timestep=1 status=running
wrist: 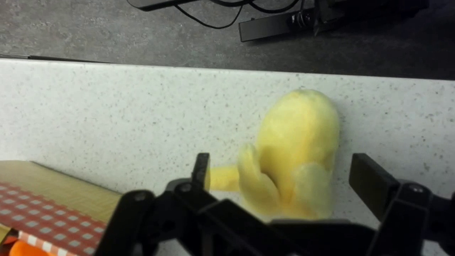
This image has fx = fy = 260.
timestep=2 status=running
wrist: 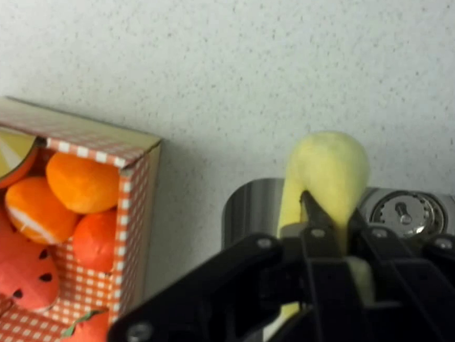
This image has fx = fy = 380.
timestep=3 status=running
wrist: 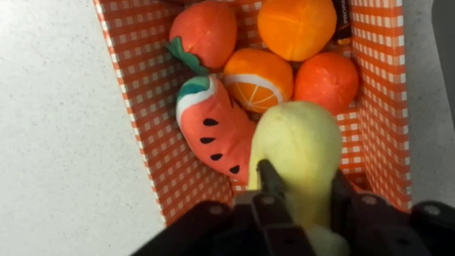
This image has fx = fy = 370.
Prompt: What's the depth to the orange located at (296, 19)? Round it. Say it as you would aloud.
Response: twenty-six centimetres

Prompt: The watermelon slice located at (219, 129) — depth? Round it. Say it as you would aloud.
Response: twenty-eight centimetres

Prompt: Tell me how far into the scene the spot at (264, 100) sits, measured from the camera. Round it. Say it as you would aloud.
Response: twenty-nine centimetres

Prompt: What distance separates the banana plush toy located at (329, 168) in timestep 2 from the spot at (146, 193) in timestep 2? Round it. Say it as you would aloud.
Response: fifteen centimetres

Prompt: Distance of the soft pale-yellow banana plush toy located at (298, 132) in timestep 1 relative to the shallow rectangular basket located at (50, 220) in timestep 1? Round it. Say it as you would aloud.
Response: seventeen centimetres

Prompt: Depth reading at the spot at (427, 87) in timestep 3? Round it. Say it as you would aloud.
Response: thirty-one centimetres

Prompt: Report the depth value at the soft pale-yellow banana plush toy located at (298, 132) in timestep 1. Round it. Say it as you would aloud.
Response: sixteen centimetres

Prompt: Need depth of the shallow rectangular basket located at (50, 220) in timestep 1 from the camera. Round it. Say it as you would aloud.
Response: seventeen centimetres

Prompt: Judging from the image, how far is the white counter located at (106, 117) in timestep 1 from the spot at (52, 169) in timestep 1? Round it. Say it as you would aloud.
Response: nine centimetres

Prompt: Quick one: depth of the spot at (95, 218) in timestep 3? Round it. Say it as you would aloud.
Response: forty-six centimetres

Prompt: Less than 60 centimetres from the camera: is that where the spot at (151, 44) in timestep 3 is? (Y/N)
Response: Y

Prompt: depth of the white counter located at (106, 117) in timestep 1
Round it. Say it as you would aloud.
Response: twenty-five centimetres

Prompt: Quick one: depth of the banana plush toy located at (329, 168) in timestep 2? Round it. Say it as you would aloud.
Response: sixteen centimetres

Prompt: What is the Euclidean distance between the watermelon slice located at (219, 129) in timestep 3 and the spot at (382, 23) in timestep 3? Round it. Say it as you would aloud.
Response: thirteen centimetres

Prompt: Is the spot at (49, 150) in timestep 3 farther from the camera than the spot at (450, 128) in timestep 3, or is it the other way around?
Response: the spot at (49, 150) in timestep 3

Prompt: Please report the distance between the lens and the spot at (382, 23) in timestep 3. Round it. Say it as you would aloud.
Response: twenty-two centimetres

